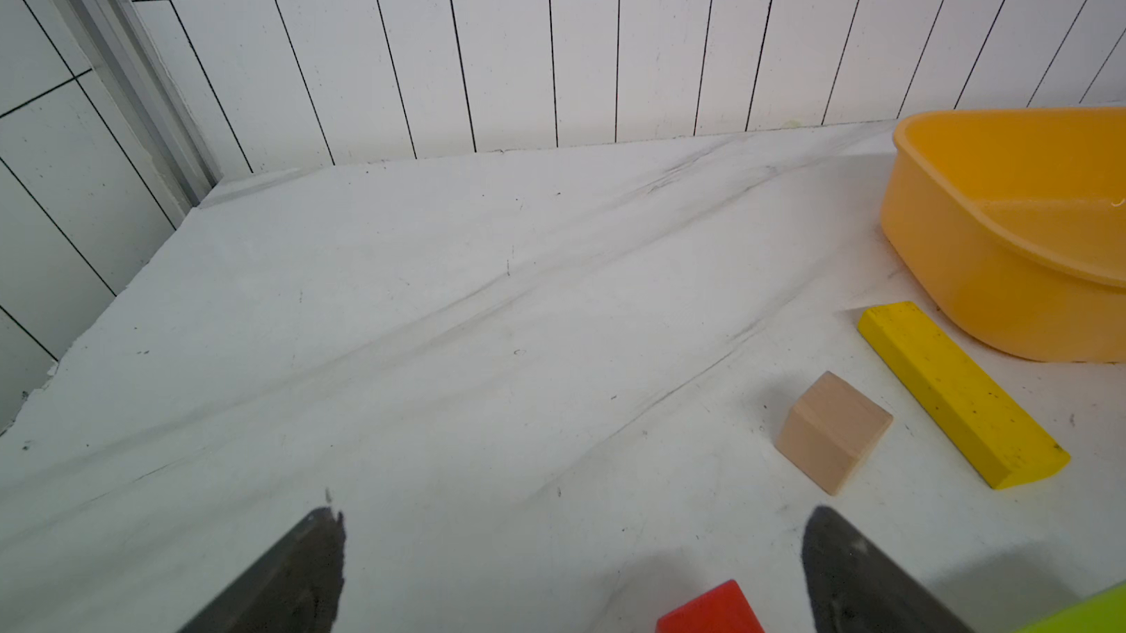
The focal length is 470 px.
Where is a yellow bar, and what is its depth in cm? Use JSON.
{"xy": [997, 436], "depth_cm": 19.9}
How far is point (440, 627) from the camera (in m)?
0.167
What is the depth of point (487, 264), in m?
0.311
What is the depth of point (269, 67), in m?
0.387
